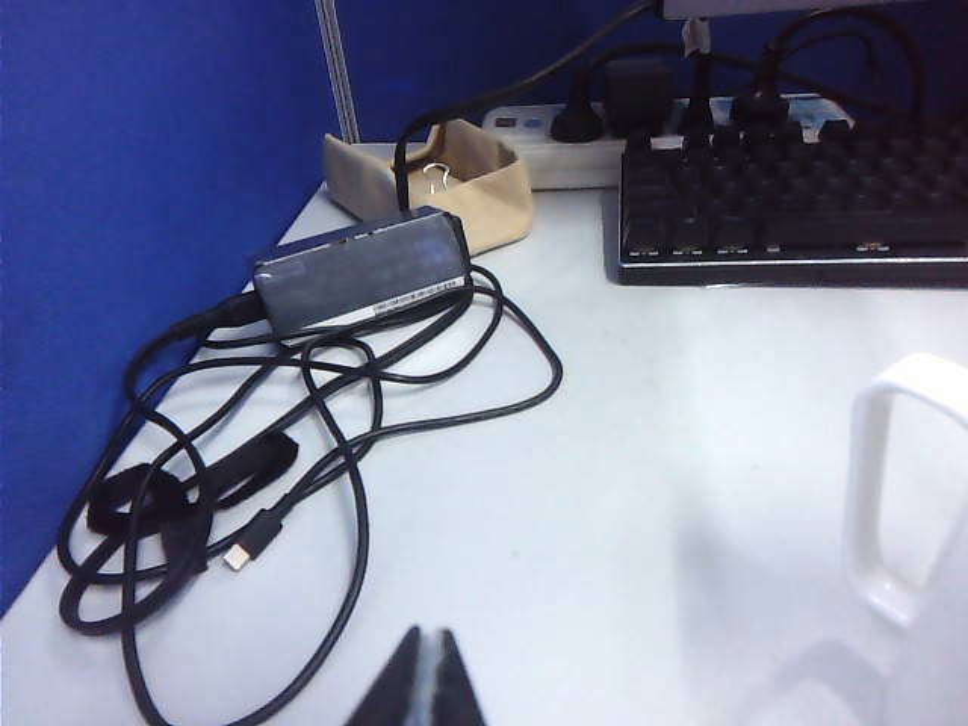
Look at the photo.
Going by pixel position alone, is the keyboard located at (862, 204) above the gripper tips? yes
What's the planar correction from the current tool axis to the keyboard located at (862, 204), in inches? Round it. 8 inches right, 1 inch down
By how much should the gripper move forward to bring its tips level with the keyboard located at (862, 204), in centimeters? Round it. 31 centimeters
